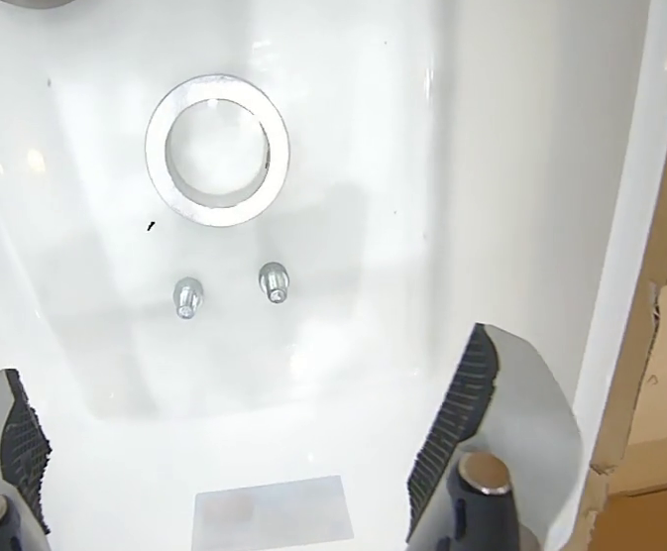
### Find out if the spot at pixel (496,371) is farther than 8 cm from the camera
Yes.

### Looking at this photo, what's the depth of the spot at pixel (655,367)?
Approx. 25.9 cm.

### I wonder if the spot at pixel (183,47) is further away from the camera than the spot at pixel (506,110).
No.

### distance the spot at pixel (183,47) and the spot at pixel (496,371)
Approx. 14.3 cm.

### Find which of the spot at pixel (351,28) and the spot at pixel (225,373) lies farther from the camera.
The spot at pixel (225,373).

### how far away is the spot at pixel (275,135) from the camera in this shot
Approx. 16.8 cm.

